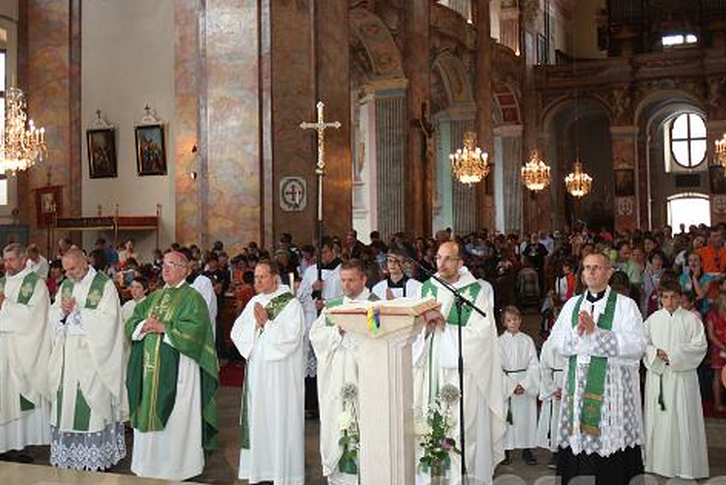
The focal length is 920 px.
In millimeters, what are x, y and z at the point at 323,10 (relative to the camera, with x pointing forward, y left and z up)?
(16780, 724, 4287)

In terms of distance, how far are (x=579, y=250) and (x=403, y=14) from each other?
7.63 metres

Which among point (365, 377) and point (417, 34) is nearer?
point (365, 377)

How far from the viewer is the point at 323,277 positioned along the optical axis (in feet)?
37.5

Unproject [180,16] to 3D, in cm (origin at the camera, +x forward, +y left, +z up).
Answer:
(1692, 338, 420)

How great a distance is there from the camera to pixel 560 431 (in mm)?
5466

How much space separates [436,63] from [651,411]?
18.5 m

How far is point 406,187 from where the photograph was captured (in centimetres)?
2085

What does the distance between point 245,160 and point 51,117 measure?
482cm

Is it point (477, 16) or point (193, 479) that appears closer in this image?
point (193, 479)

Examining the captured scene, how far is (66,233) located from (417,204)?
7727 millimetres

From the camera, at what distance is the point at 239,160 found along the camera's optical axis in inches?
632

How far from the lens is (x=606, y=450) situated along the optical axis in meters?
5.29

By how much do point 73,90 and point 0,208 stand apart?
9.69 ft

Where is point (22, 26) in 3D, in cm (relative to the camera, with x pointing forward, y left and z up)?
(1851, 689, 436)

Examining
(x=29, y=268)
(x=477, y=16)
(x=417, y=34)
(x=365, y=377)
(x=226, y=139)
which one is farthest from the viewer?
(x=477, y=16)

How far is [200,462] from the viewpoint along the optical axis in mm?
7275

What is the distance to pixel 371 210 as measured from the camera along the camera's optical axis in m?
23.7

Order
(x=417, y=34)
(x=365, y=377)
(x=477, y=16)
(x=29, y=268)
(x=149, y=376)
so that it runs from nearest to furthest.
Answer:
1. (x=365, y=377)
2. (x=149, y=376)
3. (x=29, y=268)
4. (x=417, y=34)
5. (x=477, y=16)

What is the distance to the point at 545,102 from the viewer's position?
31.9 metres

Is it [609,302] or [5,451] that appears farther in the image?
[5,451]

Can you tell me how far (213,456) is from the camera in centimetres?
808

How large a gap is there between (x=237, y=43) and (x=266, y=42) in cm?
58
